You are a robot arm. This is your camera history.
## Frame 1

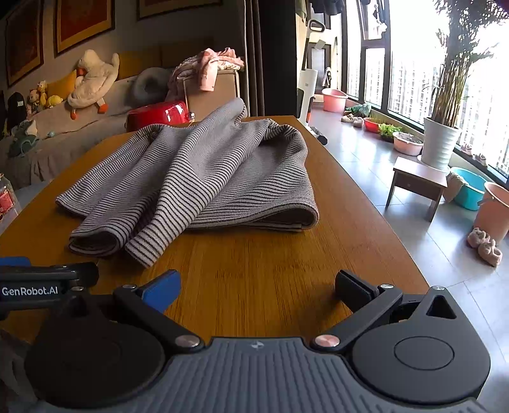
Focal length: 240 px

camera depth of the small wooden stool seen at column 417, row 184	1045 millimetres
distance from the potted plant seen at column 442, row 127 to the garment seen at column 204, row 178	1799 millimetres
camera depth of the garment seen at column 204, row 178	209 millimetres
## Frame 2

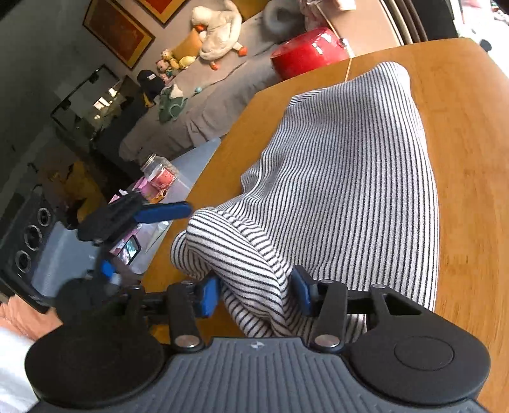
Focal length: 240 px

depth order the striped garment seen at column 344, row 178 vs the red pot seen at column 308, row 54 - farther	the red pot
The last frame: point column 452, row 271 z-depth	116 millimetres
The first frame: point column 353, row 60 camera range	3030 millimetres
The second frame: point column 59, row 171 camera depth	2127 millimetres
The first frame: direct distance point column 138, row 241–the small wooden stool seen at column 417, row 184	1303 millimetres
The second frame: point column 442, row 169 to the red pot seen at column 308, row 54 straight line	606 millimetres
